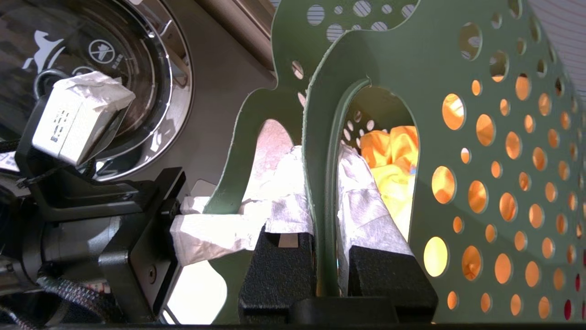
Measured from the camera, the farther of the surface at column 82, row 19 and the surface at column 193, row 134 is the surface at column 193, row 134.
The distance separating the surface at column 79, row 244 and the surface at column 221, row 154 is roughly 87.3 centimetres.
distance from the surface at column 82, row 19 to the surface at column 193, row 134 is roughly 40.6 centimetres
